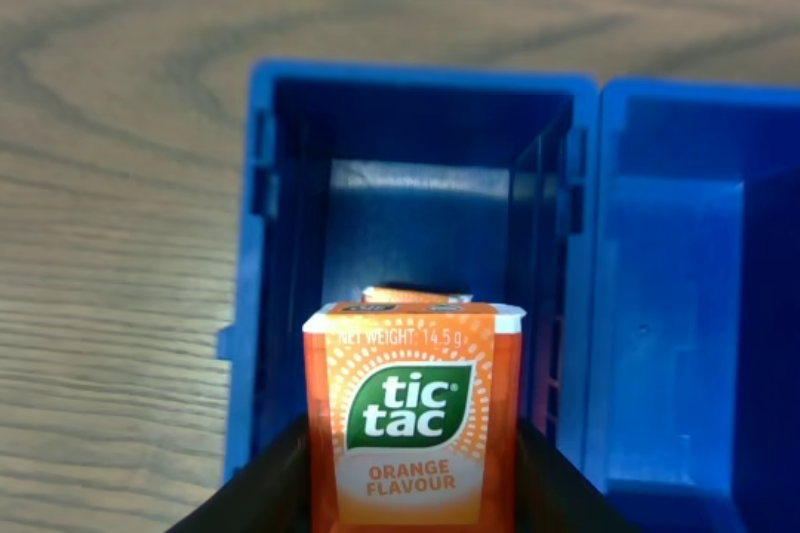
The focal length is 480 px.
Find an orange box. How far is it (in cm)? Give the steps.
Location: (411, 363)
Edges: (310, 418), (516, 418)
Span in the image = 516 − 310 = 206 px
Actual span ≈ 3.2 cm
Distance = focal length × actual span ÷ span in the image = 480 × 3.2 ÷ 206 = 7.5 cm
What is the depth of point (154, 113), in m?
0.224
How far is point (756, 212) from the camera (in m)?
0.199
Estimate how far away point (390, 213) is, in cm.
21.3
